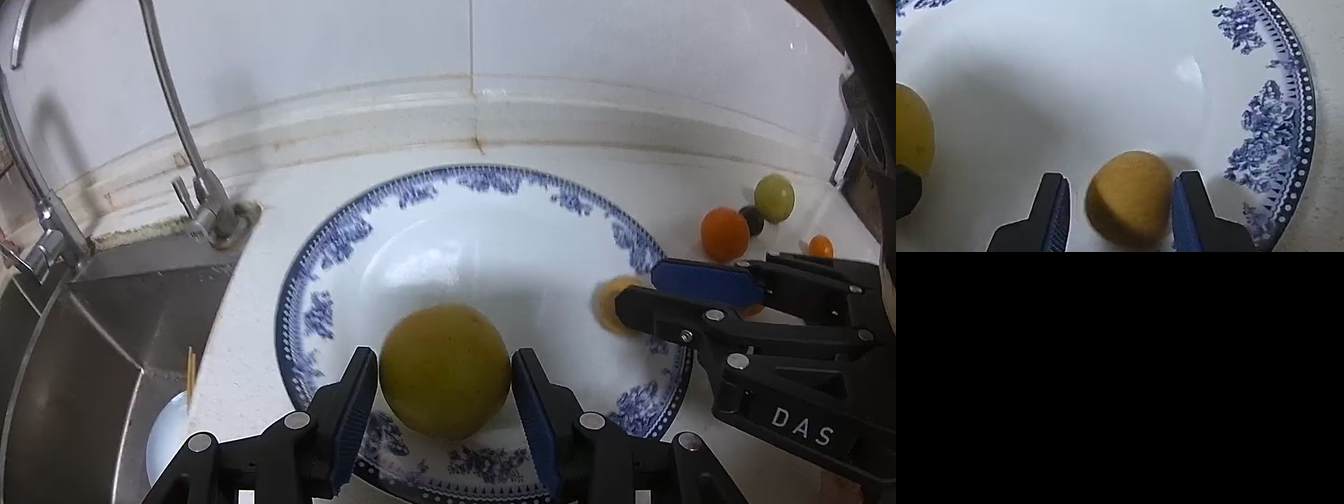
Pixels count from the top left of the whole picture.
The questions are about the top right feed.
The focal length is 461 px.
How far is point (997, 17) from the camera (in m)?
0.217
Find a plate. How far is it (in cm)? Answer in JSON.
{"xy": [1269, 27], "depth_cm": 17.8}
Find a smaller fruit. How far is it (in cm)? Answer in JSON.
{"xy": [1129, 198], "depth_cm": 12.6}
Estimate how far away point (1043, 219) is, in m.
0.094
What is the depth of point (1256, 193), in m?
0.132
